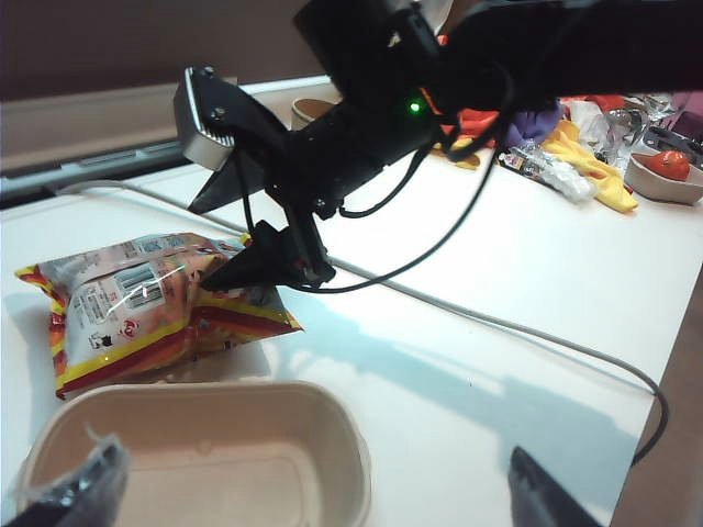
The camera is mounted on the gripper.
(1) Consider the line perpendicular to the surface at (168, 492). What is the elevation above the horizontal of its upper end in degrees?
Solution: 89
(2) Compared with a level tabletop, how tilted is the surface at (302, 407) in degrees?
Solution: 69
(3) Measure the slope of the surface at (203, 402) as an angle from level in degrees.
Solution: 72
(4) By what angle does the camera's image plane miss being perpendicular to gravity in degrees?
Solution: 53
